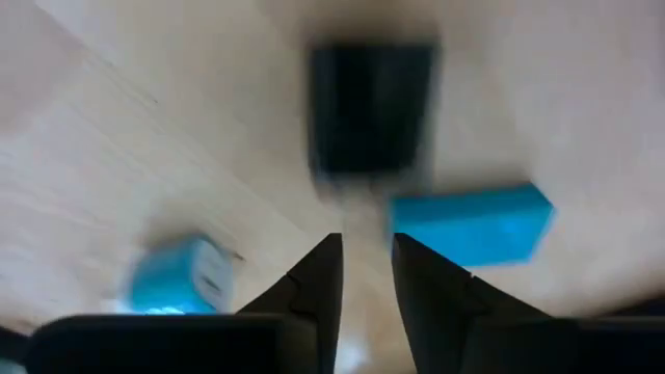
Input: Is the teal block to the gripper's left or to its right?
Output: Easy: right.
